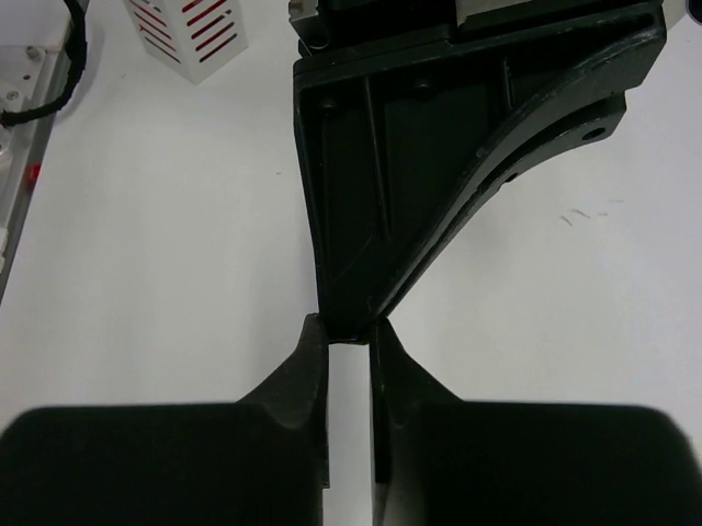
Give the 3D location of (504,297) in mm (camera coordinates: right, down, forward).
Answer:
(118, 24, 350)

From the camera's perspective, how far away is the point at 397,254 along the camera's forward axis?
0.424ft

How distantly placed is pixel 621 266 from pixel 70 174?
1.593 feet

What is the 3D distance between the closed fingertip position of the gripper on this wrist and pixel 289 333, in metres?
0.19

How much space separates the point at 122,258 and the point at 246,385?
0.15 metres

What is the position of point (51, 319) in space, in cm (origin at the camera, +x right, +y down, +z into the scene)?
(-23.3, 3.9, 32.3)

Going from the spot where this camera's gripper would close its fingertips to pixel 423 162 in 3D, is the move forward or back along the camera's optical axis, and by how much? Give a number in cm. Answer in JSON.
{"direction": "back", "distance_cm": 2.1}

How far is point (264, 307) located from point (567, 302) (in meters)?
0.24

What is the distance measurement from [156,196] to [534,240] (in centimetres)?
32.9

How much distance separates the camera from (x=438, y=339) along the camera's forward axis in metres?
0.33

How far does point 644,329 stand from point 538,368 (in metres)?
0.10

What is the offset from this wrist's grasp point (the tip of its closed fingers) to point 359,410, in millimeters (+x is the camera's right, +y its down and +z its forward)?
(3, 80, 160)

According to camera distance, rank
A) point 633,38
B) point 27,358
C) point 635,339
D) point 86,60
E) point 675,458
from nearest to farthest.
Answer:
point 675,458
point 633,38
point 27,358
point 635,339
point 86,60

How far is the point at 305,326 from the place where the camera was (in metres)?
0.14

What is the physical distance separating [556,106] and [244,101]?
14.31 inches

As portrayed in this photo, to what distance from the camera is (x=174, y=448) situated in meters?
0.03

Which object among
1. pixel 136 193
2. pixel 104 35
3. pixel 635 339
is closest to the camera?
pixel 635 339

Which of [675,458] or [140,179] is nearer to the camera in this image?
[675,458]

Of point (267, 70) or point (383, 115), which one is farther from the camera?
point (267, 70)

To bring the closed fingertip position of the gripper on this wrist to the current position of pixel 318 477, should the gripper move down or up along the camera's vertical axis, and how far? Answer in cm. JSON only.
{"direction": "down", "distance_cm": 2.0}

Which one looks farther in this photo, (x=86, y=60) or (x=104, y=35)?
(x=104, y=35)

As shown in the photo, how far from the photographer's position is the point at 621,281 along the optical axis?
36.2 cm

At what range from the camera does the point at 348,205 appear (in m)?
0.14

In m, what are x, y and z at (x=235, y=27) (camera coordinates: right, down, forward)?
(-0.122, -0.237, 0.421)

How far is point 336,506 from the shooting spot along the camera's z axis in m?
0.28

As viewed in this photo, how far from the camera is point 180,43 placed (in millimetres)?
380

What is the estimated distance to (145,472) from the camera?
31mm
